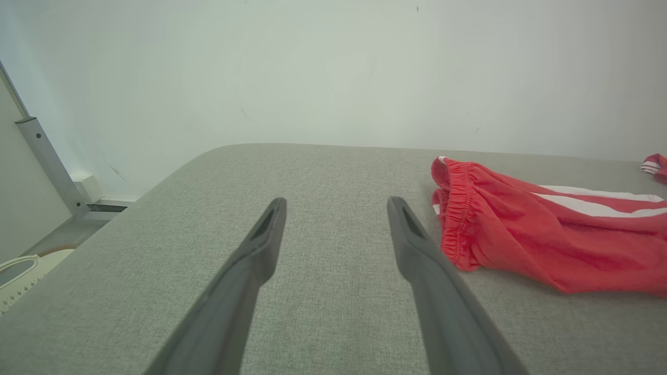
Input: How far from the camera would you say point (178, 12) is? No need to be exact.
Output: The camera is 0.55 m from point (178, 12).
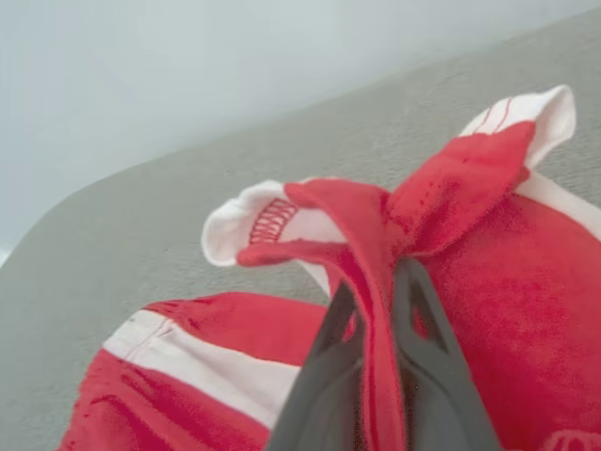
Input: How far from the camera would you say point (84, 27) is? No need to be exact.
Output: The camera is 0.60 m from point (84, 27).
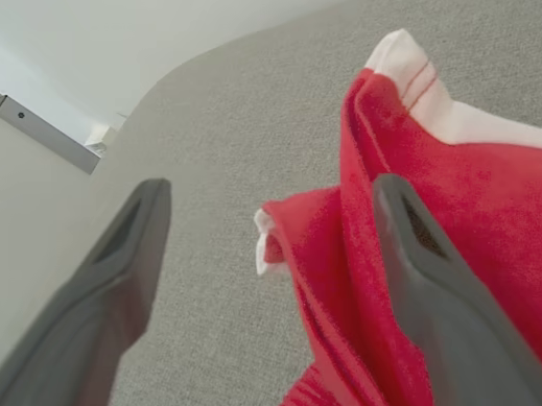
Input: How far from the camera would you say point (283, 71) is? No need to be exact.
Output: The camera is 0.40 m from point (283, 71).
